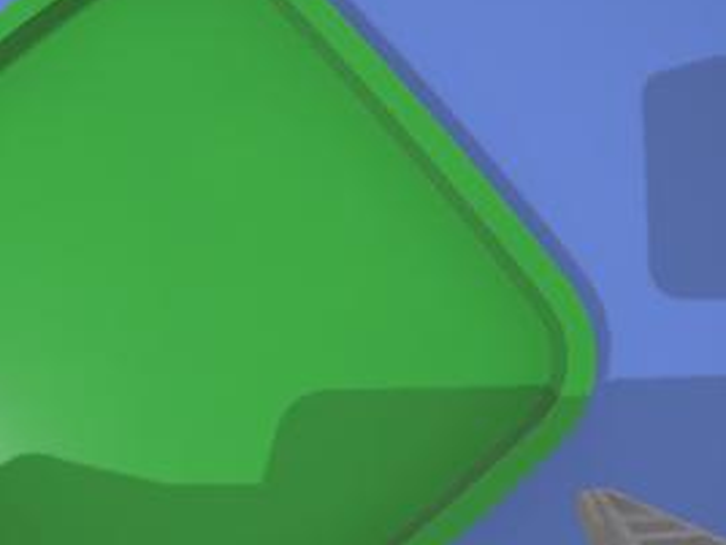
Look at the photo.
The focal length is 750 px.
depth of the spot at x=402, y=492
Report lengths in centimeters. No need to be exact. Looks like 13cm.
How far apart are the tray at x=163, y=305 and the spot at x=510, y=245 in real space, point to point, in centimeters? No need to be exact. Somewhere around 6cm.
What's the camera depth reading for the tray at x=163, y=305, in centimeters? No need to be exact. Maybe 13cm.
i need the depth for the spot at x=237, y=286
Report lengths in centimeters. No need to be exact. The camera is 13cm from the spot at x=237, y=286.
Give the depth of the spot at x=312, y=204 relative to the camera. Report lengths in centimeters. No need to be exact. Estimated at 14cm.
Quick one: depth of the spot at x=543, y=164, in centimeters? No need to be exact. About 15cm.
How far into the scene is the spot at x=662, y=389, counting from the camera, in centimeters? No need to be exact. The camera is 14cm from the spot at x=662, y=389.
